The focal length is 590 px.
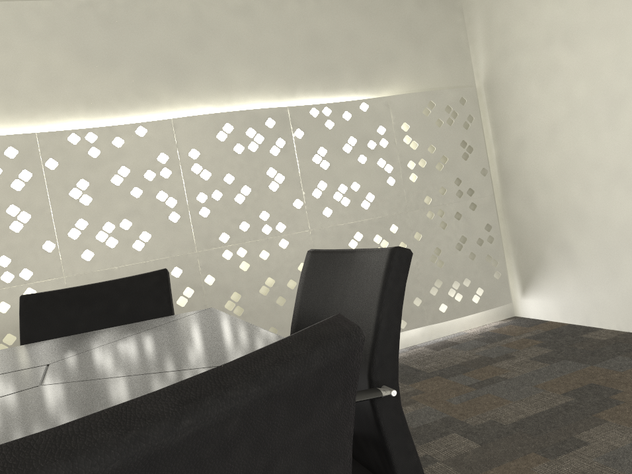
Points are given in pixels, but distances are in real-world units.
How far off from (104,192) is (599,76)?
2.36 metres

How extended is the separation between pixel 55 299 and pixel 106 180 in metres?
1.16

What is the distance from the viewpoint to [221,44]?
299 cm

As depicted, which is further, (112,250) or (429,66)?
(429,66)

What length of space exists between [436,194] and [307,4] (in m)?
1.27

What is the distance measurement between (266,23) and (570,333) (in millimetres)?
2253

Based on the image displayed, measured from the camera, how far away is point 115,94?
2794mm

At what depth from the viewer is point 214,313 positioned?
1292 millimetres

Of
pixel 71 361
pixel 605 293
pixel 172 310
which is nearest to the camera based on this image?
pixel 71 361

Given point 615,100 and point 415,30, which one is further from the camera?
point 415,30

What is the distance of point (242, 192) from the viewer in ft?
9.85

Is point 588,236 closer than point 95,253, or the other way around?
point 95,253

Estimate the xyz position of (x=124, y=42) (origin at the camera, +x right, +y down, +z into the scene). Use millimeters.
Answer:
(-918, -932, 2816)

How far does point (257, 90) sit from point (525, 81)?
1.45 meters

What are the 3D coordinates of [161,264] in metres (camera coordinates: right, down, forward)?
(-0.73, 0.13, 2.76)

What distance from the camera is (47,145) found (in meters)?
2.62

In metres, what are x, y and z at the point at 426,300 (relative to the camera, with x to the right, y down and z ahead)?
(0.62, 0.36, 3.29)

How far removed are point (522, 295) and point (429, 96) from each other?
1.30 meters

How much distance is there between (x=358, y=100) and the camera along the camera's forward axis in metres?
3.20

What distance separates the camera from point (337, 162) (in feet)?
10.2

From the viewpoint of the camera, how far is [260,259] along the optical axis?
2970 millimetres

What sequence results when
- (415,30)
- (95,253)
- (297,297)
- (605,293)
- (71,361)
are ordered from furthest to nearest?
(415,30)
(605,293)
(95,253)
(297,297)
(71,361)

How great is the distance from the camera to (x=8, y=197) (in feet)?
8.37
